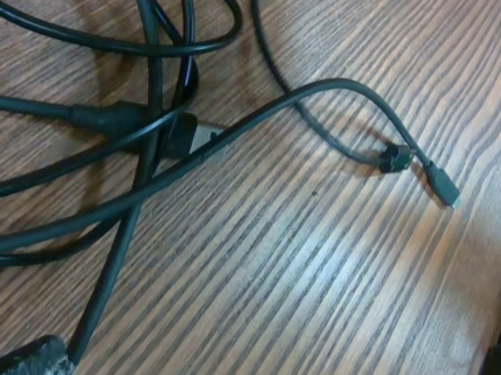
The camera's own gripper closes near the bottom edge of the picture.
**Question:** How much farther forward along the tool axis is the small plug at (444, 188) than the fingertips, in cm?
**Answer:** 17.0 centimetres

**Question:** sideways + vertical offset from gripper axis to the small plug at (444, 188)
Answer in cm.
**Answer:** right: 9.9 centimetres, down: 3.1 centimetres

